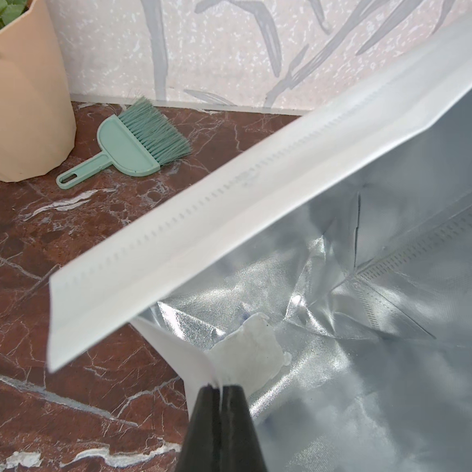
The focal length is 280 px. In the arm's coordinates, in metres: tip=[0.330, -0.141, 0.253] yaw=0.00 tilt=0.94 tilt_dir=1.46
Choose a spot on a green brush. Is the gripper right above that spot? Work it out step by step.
Green brush: pixel (127, 144)
Where the gripper would land: (190, 395)
Gap right in the image ≈ -0.113 m
Gap up in the image ≈ 0.327 m
Image right, in the arm's axes = (cos(yaw), sin(yaw)) = (cos(0.00), sin(0.00)) = (1.000, 0.000)
Image up, in the arm's axes = (-sin(yaw), cos(yaw)) = (0.000, 1.000)
Move = gap right * image right + gap up * image up = -0.113 * (1.000, 0.000) + 0.327 * (0.000, 1.000) = (-0.113, 0.327) m
Goal = tip + move = (0.330, -0.141) + (-0.113, 0.327) = (0.217, 0.186) m
Length of the move = sqrt((-0.113)^2 + 0.327^2) = 0.346 m
Lined up (within 0.02 m)? 0.346 >= 0.02, so no
